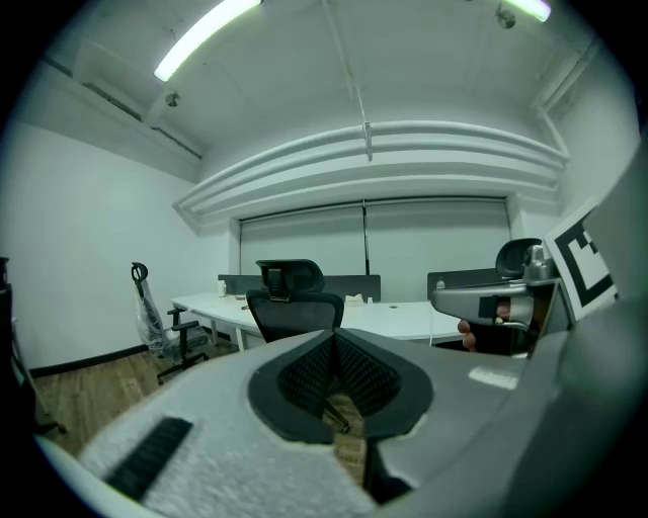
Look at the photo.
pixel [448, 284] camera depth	1.01m.
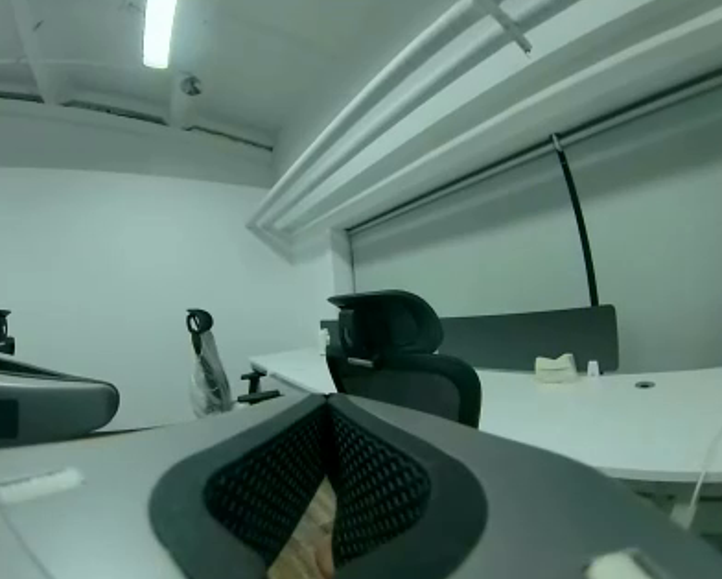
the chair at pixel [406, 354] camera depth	0.60m.
